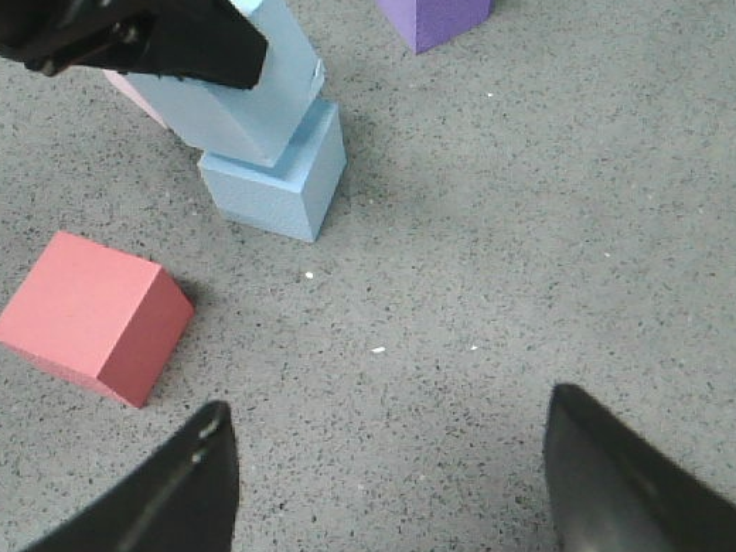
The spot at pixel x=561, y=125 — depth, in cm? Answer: approx. 44.8 centimetres
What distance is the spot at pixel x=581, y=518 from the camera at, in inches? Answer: approx. 3.9 inches
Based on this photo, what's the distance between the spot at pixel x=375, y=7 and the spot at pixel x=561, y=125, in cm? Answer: approx. 16.0 centimetres
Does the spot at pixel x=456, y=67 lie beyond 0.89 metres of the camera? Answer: no
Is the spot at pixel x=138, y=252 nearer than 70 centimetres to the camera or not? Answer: yes
